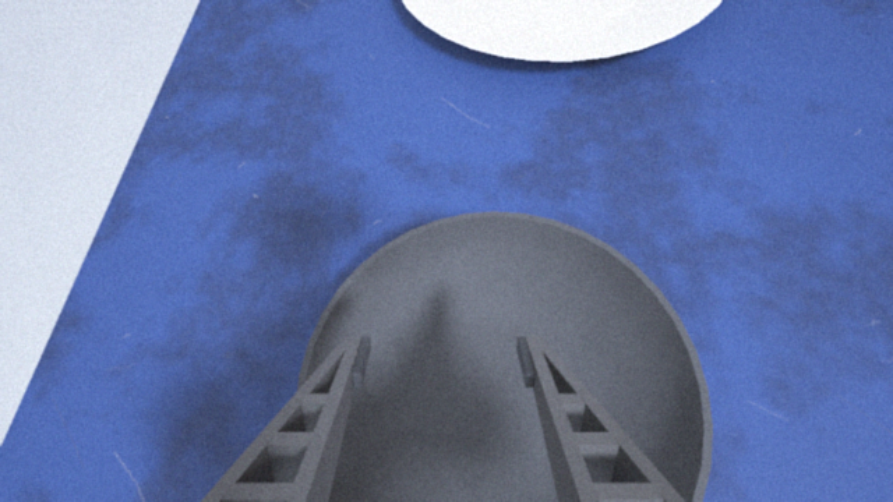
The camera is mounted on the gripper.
Say how far the tool tip is from the bowl at (465, 368).
Answer:
9.9 cm.
You're trying to reach point (278, 336). Move left or right?
Answer:
Left.
Sideways and up-down adjustment to point the claw at point (523, 43)?
Answer:
Right 5.5 cm, up 7.7 cm.
How far left or right, up or down, and forward or back must the fingertips move to reach point (140, 413)?
Answer:
Left 15.4 cm, down 9.4 cm, forward 7.1 cm.
How far is point (523, 43) in front of your fingers, counting only the direction they point?
Answer:
24.0 cm.
